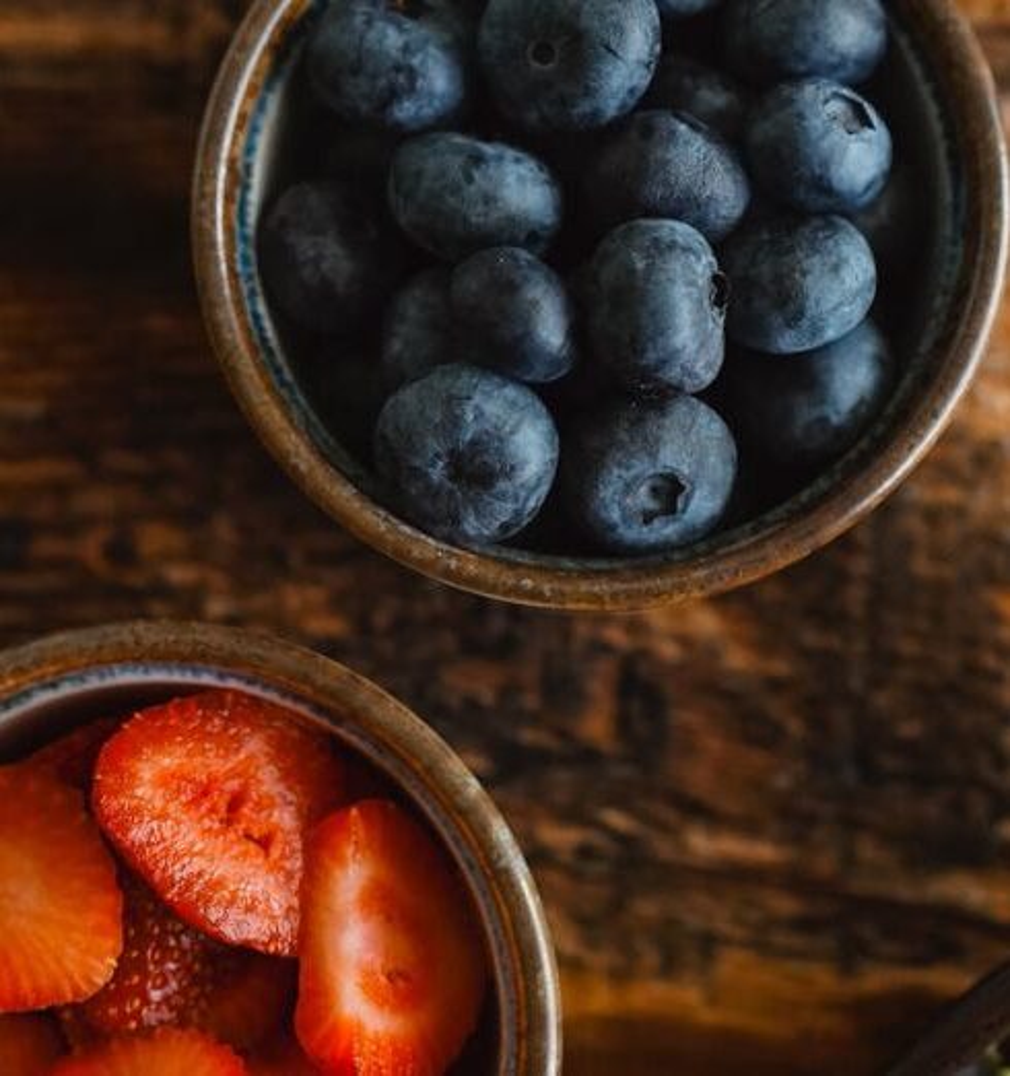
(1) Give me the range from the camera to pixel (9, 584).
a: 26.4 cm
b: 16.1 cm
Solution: a
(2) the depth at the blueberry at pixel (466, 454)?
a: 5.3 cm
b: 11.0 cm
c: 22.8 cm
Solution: c
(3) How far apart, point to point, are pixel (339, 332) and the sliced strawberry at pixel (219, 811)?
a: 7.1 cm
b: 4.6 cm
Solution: b
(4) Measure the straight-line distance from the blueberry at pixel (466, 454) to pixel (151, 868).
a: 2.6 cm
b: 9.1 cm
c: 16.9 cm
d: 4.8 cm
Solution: d
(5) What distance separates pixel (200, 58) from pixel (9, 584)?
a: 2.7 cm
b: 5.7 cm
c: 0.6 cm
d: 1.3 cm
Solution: b
